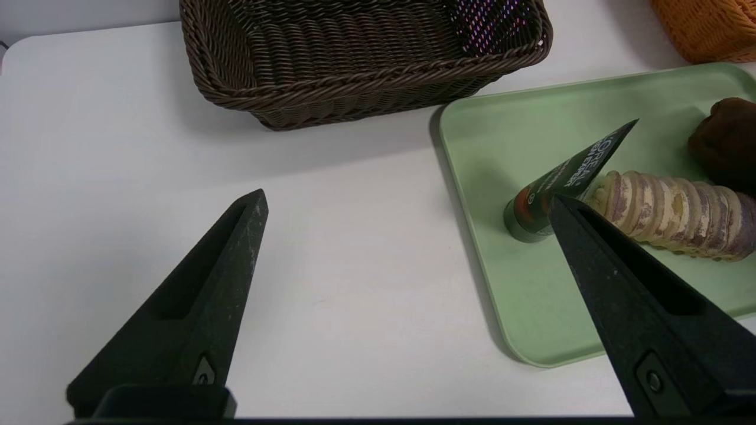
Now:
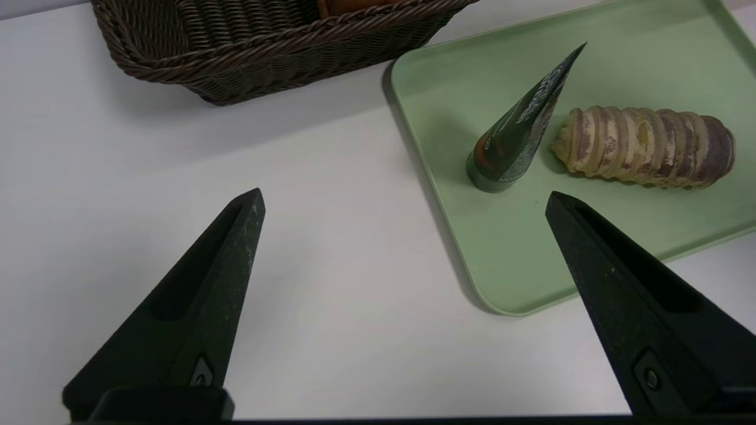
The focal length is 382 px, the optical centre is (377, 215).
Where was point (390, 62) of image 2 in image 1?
[438, 107]
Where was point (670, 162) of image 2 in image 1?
[702, 233]
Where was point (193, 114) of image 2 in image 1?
[252, 137]
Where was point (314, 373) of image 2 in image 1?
[342, 400]
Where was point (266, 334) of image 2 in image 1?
[299, 356]
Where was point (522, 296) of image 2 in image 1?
[549, 347]
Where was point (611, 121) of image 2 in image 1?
[647, 188]
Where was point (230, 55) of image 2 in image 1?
[303, 91]
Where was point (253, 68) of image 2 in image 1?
[318, 103]
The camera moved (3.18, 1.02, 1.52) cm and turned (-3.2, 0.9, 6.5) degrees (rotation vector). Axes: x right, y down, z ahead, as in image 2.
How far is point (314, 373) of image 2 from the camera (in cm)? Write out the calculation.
Same point in image 1: (342, 400)
Lens distortion: small
Without the rotation = (342, 400) rotated by (3.2, -0.9, -6.5) degrees = (356, 378)
Shift in x = 356 - 314 = 42 px
Pixels from centre = 356 - 377 = -21 px
Depth = (focal length * move right - pixels from centre * move ahead) / shift = (382 * 3.18 - (-21) * 1.52) / 42 = (1214.76 - (-31.92)) / 42 = 1246.68 / 42 = 29.7 cm
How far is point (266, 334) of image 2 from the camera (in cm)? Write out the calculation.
Same point in image 1: (299, 356)
Lens distortion: small
Without the rotation = (299, 356) rotated by (3.2, -0.9, -6.5) degrees = (309, 341)
Shift in x = 309 - 266 = 43 px
Pixels from centre = 309 - 377 = -68 px
Depth = (focal length * move right - pixels from centre * move ahead) / shift = (382 * 3.18 - (-68) * 1.52) / 43 = (1214.76 - (-103.36)) / 43 = 1318.12 / 43 = 30.7 cm
